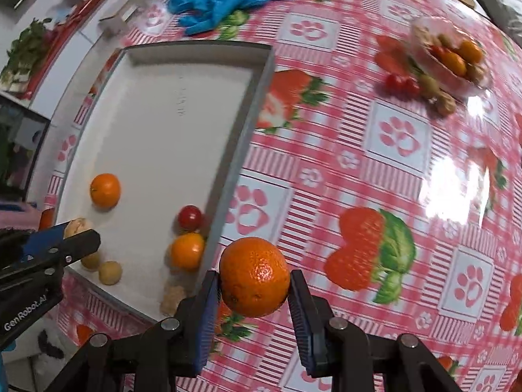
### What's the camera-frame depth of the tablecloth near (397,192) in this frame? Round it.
20 centimetres.

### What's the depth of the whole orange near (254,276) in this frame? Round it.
10 centimetres.

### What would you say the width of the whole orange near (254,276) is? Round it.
3 centimetres.

